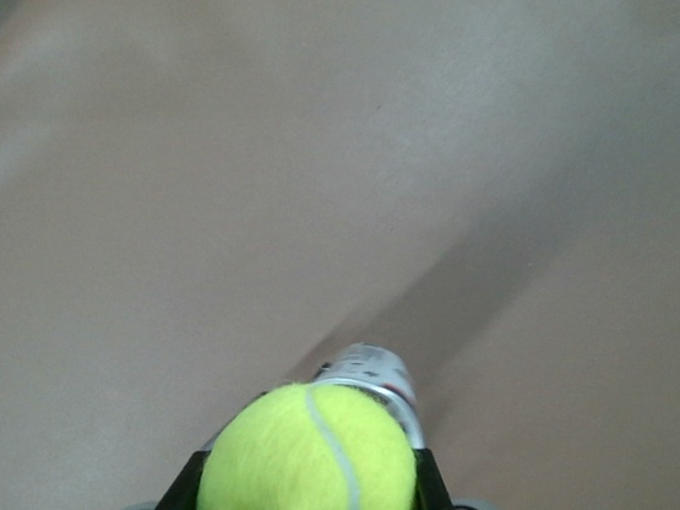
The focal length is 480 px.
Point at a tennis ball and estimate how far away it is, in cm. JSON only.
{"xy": [306, 495], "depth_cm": 11.3}
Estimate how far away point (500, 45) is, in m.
0.428
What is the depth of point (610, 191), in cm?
43.3
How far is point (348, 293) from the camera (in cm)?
43.6
